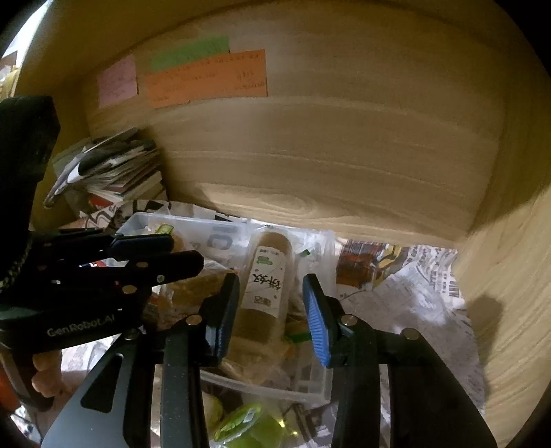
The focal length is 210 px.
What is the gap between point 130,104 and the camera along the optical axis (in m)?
0.275

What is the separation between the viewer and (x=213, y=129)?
10.59 inches

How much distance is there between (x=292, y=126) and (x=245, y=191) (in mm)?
124

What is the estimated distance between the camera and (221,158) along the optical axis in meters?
0.295

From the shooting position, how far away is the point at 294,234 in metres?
0.217

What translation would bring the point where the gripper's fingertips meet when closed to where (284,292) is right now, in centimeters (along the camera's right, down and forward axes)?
(0.9, 0.9, 1.9)

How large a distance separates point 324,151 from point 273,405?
275 millimetres

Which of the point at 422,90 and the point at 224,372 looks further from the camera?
the point at 422,90

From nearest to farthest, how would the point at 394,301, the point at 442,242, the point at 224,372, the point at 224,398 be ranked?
the point at 224,372 < the point at 224,398 < the point at 394,301 < the point at 442,242

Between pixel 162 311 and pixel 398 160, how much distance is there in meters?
0.285

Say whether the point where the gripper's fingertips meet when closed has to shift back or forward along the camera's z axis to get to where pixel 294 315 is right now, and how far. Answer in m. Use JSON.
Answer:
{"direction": "forward", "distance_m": 0.035}

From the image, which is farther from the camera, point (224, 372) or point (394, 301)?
point (394, 301)

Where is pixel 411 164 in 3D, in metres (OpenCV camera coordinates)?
(0.171, -0.078, 0.208)

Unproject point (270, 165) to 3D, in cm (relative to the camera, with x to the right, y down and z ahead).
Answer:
(0.0, -8.5, 27.8)

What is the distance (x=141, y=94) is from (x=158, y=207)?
0.203 m

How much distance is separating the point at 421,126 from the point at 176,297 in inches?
11.68

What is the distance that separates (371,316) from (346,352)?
178mm

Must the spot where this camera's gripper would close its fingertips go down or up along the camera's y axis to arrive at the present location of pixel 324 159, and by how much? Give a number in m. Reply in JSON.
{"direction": "up", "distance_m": 0.122}

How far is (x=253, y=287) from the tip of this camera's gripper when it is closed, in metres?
0.017

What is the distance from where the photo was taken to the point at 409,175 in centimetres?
21.7

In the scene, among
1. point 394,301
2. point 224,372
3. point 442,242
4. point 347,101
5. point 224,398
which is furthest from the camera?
point 442,242

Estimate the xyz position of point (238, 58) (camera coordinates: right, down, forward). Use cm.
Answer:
(-3.9, -20.9, 19.7)

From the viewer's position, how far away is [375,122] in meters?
0.198

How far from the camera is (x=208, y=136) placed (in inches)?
10.97

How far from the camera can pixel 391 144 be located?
205 millimetres

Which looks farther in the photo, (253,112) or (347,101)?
(253,112)

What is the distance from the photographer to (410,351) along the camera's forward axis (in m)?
0.054
